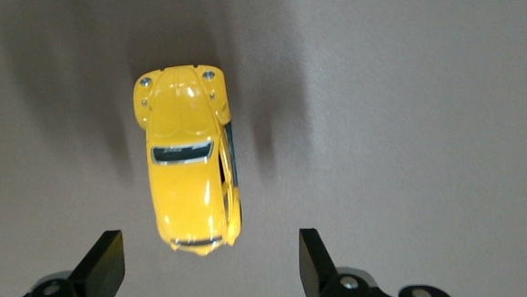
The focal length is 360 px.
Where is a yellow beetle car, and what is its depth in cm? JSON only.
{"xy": [181, 105], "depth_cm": 16.7}
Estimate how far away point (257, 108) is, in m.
0.193
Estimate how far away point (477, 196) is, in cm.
20.3
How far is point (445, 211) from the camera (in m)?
0.206
